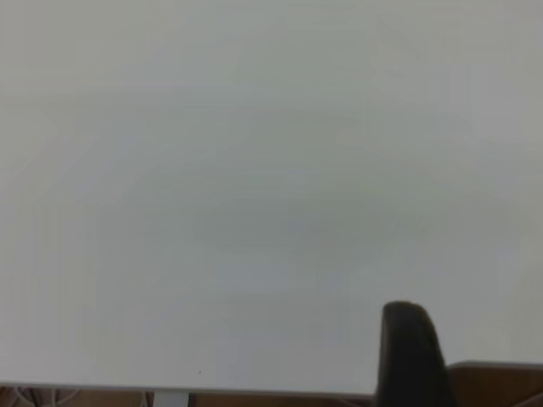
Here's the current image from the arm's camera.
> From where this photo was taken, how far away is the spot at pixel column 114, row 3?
60.0 centimetres
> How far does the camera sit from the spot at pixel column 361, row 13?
58.9 centimetres
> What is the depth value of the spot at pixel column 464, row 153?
52.9 centimetres
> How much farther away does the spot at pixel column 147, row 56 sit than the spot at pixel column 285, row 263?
8.0 centimetres
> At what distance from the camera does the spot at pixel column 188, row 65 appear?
57.1 centimetres
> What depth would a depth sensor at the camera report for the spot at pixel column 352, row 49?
57.4 centimetres
